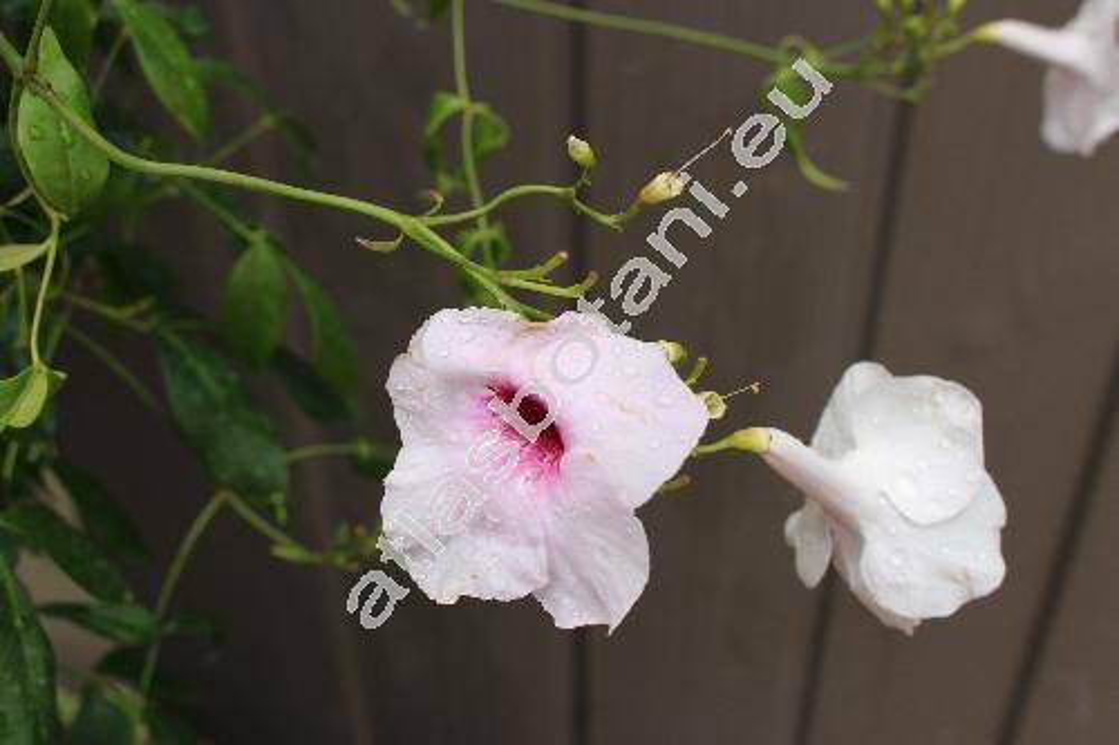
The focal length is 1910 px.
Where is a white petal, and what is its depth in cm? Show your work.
Pixel: (594, 555)
Opposite edges: (591, 466), (591, 623)
Apparent size = 623 - 466 = 157 px
Real size: about 2.4 cm
Depth = focal length * real size / apparent size = 1910 * 2.4 / 157 = 29.2 cm
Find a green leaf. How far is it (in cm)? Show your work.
Pixel: (57, 139)
Opposite edges: (43, 32), (70, 213)
Apparent size = sqrt((70 - 43)^2 + (213 - 32)^2) = 183 px
Real size: about 3.0 cm
Depth = focal length * real size / apparent size = 1910 * 3.0 / 183 = 31.3 cm
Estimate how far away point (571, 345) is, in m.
0.284
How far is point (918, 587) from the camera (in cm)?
31.5
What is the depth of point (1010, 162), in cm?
44.9
